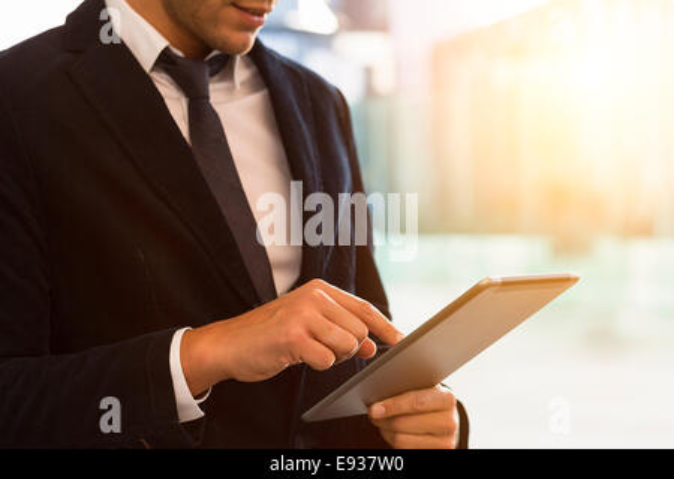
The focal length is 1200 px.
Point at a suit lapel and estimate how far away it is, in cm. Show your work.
Location: (295, 136)
Edge pixels: (259, 41), (322, 274)
Size in pixels = sqrt((322 - 259)**2 + (274 - 41)**2) = 241 px
Real size ~ 24.3 cm
Distance from the camera = focal length * real size / size in pixels = 1200 * 24.3 / 241 = 121.0 cm
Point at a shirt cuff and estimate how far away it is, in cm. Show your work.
Location: (181, 383)
Edge pixels: (175, 331), (190, 419)
Size in pixels = sqrt((190 - 175)**2 + (419 - 331)**2) = 89 px
Real size ~ 7.2 cm
Distance from the camera = focal length * real size / size in pixels = 1200 * 7.2 / 89 = 97.1 cm
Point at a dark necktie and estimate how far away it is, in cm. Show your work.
Location: (220, 162)
Edge pixels: (169, 48), (268, 300)
Size in pixels = sqrt((268 - 169)**2 + (300 - 48)**2) = 271 px
Real size ~ 25.1 cm
Distance from the camera = focal length * real size / size in pixels = 1200 * 25.1 / 271 = 111.1 cm
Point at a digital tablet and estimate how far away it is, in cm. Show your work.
Location: (444, 343)
Edge pixels: (309, 421), (572, 274)
Size in pixels = sqrt((572 - 309)**2 + (421 - 274)**2) = 301 px
Real size ~ 23.1 cm
Distance from the camera = focal length * real size / size in pixels = 1200 * 23.1 / 301 = 92.1 cm
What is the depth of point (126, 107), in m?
1.069
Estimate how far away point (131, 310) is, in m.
1.046
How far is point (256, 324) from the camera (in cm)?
91.5
